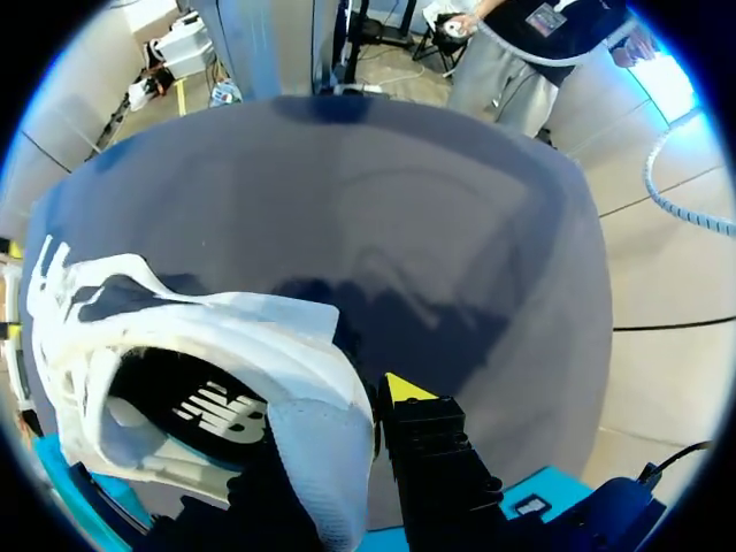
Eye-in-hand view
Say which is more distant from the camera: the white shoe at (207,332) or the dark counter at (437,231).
Farther: the dark counter

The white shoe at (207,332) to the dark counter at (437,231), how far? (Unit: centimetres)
The distance is about 25.6 centimetres.

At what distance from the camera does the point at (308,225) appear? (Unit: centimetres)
The point at (308,225) sits about 25.3 centimetres away.

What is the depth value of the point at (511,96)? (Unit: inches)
Maybe 22.7 inches.

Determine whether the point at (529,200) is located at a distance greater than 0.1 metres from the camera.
Yep

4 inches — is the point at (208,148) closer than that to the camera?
Nope

